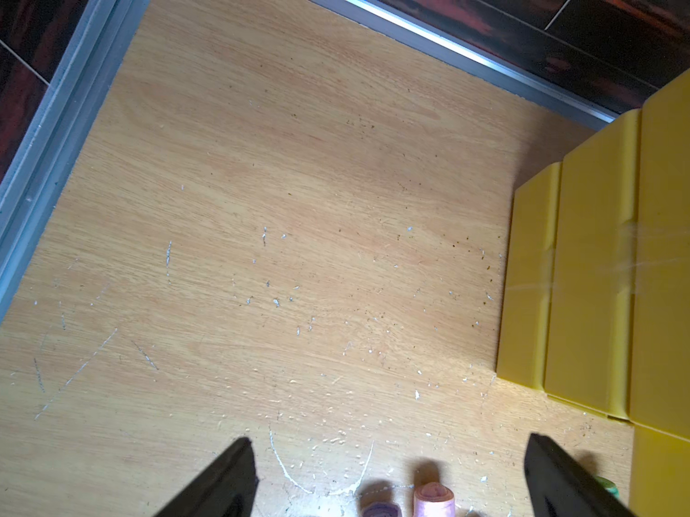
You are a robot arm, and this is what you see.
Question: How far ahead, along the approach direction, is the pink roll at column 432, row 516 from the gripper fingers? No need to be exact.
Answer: roughly 0.09 m

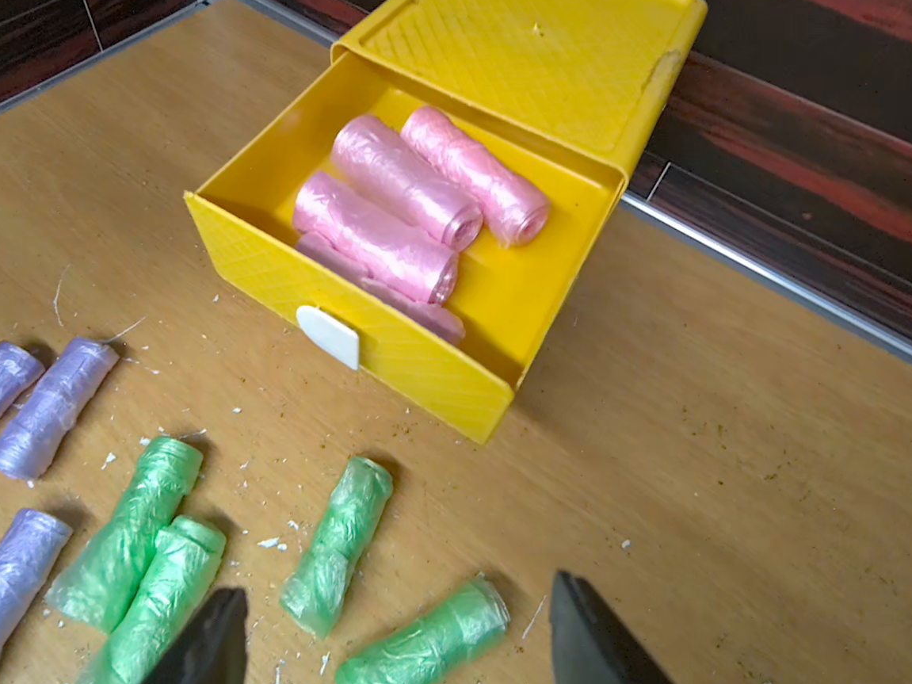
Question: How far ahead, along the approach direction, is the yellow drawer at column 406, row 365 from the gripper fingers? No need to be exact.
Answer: roughly 0.16 m

